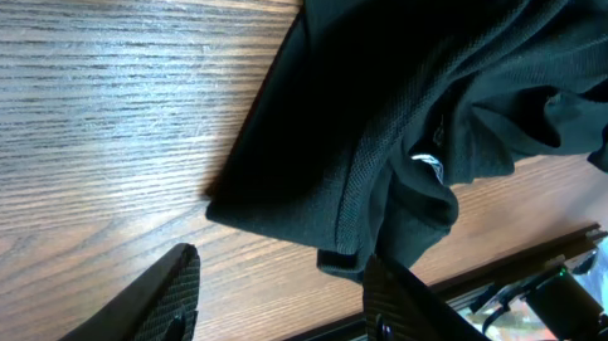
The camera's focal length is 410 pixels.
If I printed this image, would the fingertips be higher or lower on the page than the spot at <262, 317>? Higher
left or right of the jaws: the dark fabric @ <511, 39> Right
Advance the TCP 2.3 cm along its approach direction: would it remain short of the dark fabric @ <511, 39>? Yep
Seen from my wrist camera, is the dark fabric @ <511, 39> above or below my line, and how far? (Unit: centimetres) Up 4.0 cm
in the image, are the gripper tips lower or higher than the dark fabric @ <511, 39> Lower
